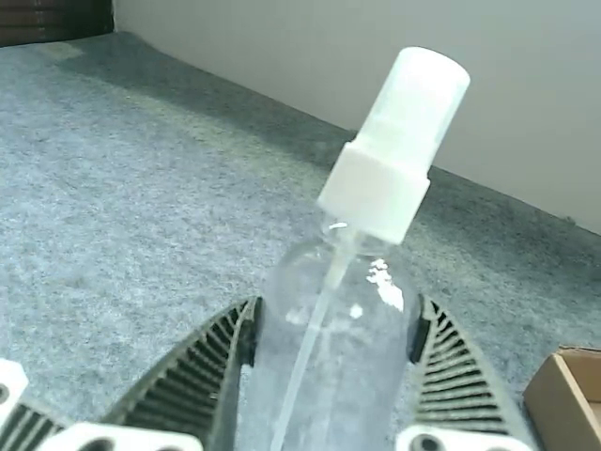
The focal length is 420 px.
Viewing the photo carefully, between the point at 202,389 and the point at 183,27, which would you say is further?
the point at 183,27

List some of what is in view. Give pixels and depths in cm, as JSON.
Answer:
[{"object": "bottle", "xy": [329, 320], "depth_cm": 10.0}]

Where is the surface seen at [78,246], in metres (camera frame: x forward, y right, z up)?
(0.288, -0.158, -0.014)

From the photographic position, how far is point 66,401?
0.670ft

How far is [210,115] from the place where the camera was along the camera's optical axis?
48.7 centimetres

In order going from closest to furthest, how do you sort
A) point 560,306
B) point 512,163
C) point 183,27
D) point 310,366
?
1. point 310,366
2. point 560,306
3. point 512,163
4. point 183,27

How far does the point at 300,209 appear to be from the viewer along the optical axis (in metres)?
0.363

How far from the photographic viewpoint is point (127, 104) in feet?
1.557

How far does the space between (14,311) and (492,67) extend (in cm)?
42.1

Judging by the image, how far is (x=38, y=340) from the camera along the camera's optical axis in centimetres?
22.8

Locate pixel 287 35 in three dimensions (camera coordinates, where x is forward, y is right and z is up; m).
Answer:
(0.501, -0.028, 0.225)

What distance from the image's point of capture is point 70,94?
18.63 inches

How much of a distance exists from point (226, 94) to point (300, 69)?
0.334ft

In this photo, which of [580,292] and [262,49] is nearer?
[580,292]

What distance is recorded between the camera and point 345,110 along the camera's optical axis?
0.501 m

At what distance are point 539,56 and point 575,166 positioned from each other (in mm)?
105

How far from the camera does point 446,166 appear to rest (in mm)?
461

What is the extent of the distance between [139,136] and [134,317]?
23.2 centimetres
